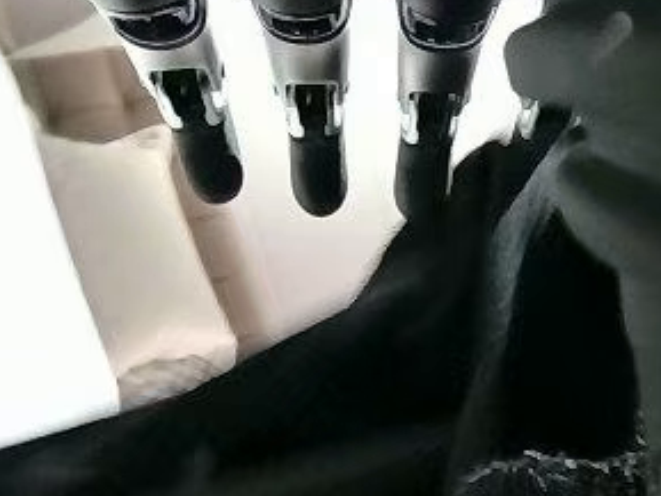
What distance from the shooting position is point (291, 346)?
0.406ft

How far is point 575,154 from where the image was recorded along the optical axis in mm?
67

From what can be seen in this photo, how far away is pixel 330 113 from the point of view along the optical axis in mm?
178

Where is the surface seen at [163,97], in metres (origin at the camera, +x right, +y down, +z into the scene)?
(-0.037, -0.033, 0.169)

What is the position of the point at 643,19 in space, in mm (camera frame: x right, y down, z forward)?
(23, -17, 54)

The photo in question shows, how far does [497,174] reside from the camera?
5.78 inches

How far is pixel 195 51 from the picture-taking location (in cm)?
16.0

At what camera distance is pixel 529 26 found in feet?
0.222

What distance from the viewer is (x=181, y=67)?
16.1 centimetres

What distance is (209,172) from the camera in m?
0.193

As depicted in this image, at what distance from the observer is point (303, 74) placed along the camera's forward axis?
163 mm

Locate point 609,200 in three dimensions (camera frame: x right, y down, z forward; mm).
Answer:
(25, -4, 63)
